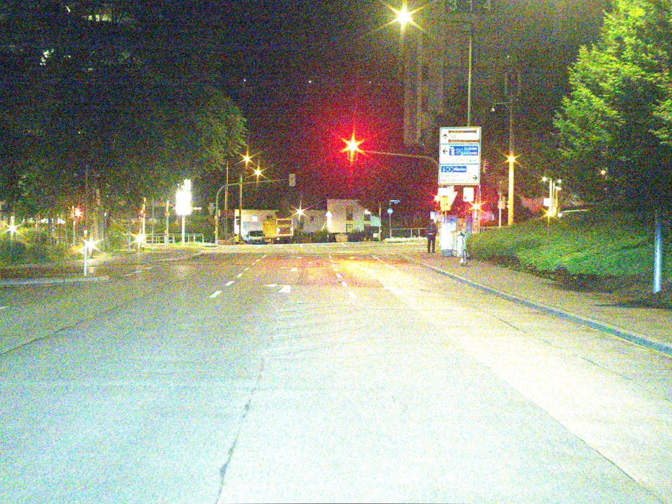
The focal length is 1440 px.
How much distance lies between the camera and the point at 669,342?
18867 mm

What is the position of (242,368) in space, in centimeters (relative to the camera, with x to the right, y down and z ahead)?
(-98, 121, 1505)

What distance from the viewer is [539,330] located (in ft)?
70.5

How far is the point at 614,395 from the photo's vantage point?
13.4 meters

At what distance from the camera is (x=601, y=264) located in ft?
126

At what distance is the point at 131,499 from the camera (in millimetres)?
7847

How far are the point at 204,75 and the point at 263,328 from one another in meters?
44.5

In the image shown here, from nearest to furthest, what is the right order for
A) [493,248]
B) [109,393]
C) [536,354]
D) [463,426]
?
1. [463,426]
2. [109,393]
3. [536,354]
4. [493,248]

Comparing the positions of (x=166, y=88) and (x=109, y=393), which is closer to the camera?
(x=109, y=393)

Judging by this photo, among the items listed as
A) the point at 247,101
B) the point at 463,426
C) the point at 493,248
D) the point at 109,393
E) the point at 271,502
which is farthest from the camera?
the point at 247,101

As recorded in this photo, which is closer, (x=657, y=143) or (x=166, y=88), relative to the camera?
(x=657, y=143)

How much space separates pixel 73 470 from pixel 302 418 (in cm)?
301

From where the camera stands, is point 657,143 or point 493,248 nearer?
point 657,143

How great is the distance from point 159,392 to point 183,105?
48574mm

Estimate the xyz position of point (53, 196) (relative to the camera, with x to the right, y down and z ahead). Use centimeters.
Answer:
(-1188, -233, 6061)

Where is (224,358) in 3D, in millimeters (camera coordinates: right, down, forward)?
(-1244, 1187, 16100)

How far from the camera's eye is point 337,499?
799 cm

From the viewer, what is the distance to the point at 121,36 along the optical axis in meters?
60.8

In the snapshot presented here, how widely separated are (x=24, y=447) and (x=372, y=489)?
8.62 ft

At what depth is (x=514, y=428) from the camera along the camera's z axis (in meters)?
10.9

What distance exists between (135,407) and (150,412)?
389 mm

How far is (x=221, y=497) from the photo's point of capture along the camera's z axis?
799cm

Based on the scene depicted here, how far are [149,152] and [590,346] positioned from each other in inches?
1780
